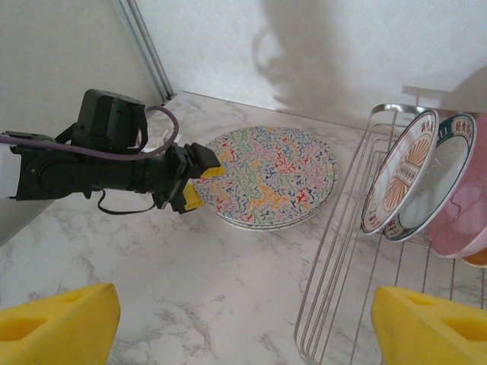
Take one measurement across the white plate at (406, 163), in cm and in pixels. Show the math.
Real size ≈ 17.3 cm
Edges: (364, 231), (437, 114)
Apparent size = √((437 - 364)² + (231 - 114)²) = 138 px
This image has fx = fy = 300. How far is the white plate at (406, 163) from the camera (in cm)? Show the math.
Depth = focal length × real size / apparent size = 300 × 17.3 / 138 = 37.6 cm
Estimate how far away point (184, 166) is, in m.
0.42
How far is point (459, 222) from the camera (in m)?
0.34
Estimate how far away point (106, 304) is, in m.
0.09
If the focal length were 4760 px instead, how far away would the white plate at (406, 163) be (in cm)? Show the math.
Depth = focal length × real size / apparent size = 4760 × 17.3 / 138 = 596.7 cm
